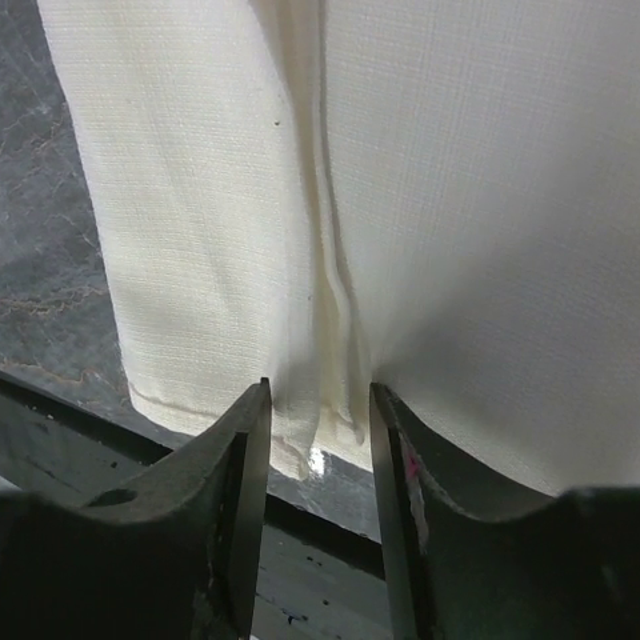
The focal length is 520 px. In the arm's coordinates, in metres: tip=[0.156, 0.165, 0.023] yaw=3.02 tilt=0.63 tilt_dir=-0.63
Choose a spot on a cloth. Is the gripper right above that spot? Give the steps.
Cloth: pixel (482, 206)
Going straight down, the gripper lands at: (320, 393)
Error right in the image: about 0.035 m
Error up in the image: about 0.060 m
Image right, in the arm's axes = (cos(yaw), sin(yaw)) = (cos(3.02), sin(3.02)) = (-0.993, 0.121)
Image up, in the arm's axes = (-sin(yaw), cos(yaw)) = (-0.121, -0.993)
Move = error right * image right + error up * image up = 0.035 * (-0.993, 0.121) + 0.060 * (-0.121, -0.993) = (-0.042, -0.055) m
Target = tip + move = (0.156, 0.165) + (-0.042, -0.055) = (0.114, 0.110) m
Distance to move = sqrt((-0.042)^2 + (-0.055)^2) = 0.069 m
Lined up (within 0.02 m)? 0.069 >= 0.02, so no
